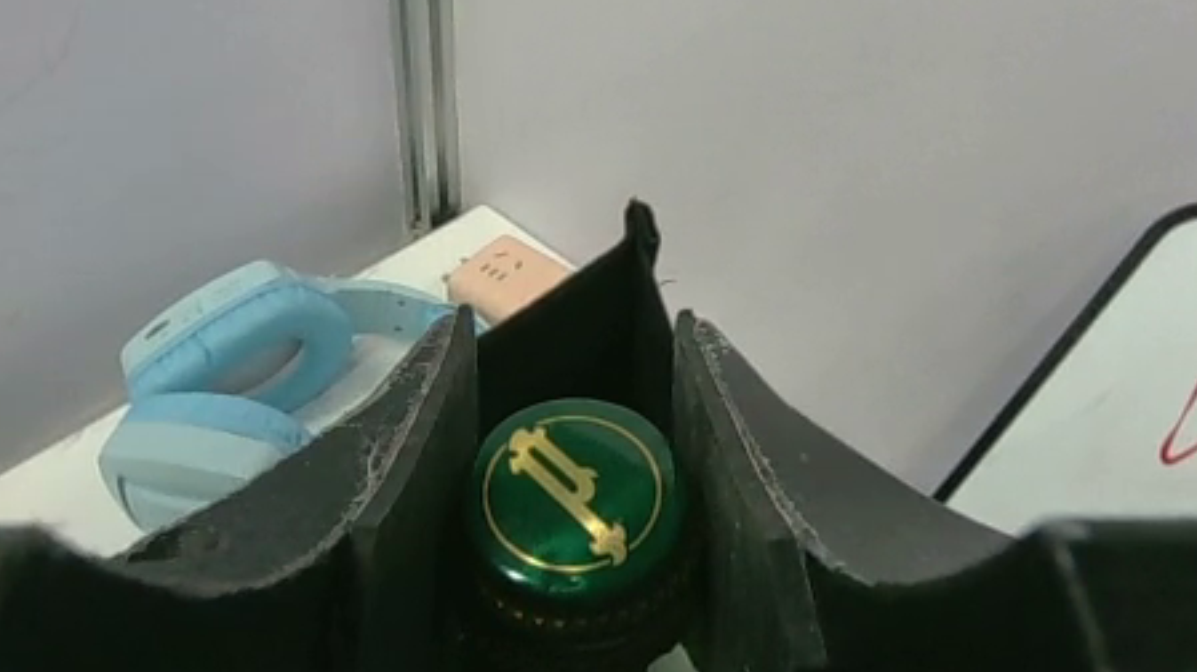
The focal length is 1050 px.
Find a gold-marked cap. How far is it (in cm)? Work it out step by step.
Pixel: (577, 497)
Endpoints: (467, 532), (677, 479)
Size in pixels = sqrt((677 - 467)^2 + (532 - 479)^2) = 217 px
True size: about 2.4 cm
Distance = focal length * true size / size in pixels = 1050 * 2.4 / 217 = 11.6 cm
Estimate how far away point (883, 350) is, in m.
0.539
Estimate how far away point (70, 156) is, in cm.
56.1
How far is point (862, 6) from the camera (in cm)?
45.9
